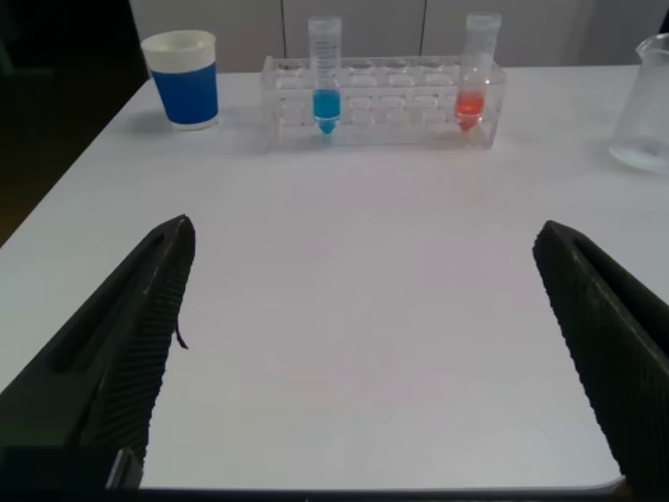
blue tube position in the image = (326, 84)
